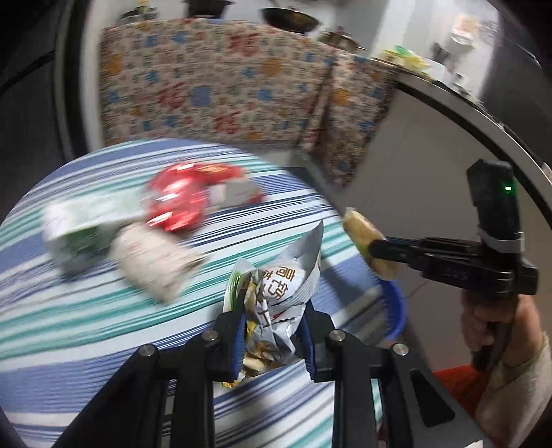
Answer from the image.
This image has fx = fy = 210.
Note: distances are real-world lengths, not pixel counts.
Can you measure the point at <374, 301> to the point at <215, 207>? ~0.252 m
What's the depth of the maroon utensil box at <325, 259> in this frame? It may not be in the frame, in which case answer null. null
Which one's further back, the point at <423, 234> or the crumpled silver snack bag? It may not be in the frame, in which case answer null. The point at <423, 234>
Locate a patterned floral cloth and estimate the distance from the camera (metres). It may not be in the frame, in which case answer null. <214, 86>, 0.638 m
